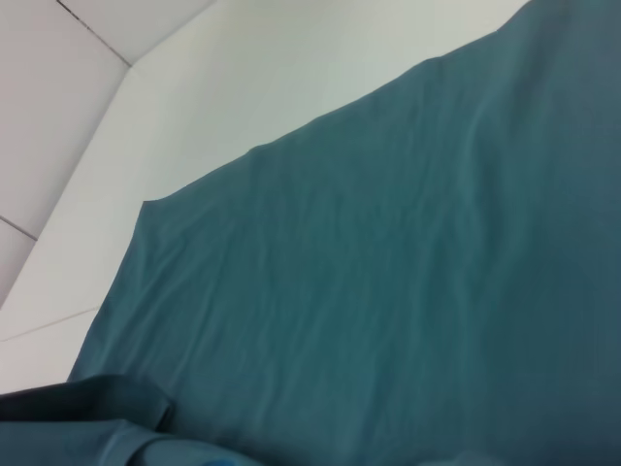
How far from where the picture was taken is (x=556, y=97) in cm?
34.6

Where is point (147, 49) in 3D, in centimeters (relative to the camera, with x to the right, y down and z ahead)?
(-29.4, -32.7, 103.7)

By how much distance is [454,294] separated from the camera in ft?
1.025

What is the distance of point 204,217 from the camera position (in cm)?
55.5

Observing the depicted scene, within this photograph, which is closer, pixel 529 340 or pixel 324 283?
pixel 529 340

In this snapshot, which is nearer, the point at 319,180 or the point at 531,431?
the point at 531,431

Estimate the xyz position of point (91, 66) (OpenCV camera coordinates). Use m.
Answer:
(-0.384, -0.290, 1.015)

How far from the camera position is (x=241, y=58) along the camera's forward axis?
739mm

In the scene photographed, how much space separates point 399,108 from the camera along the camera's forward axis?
447 millimetres

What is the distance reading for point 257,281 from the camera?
0.440 metres

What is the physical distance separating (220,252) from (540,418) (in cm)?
31.3

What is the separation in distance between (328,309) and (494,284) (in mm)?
111

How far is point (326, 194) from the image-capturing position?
0.445 m

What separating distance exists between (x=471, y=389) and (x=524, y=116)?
171 mm

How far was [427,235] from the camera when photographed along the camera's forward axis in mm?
351

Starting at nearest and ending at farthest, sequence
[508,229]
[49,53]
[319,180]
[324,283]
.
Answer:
1. [508,229]
2. [324,283]
3. [319,180]
4. [49,53]

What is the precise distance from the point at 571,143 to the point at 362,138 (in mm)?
173

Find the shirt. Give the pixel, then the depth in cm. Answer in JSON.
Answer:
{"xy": [388, 273], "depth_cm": 35.3}
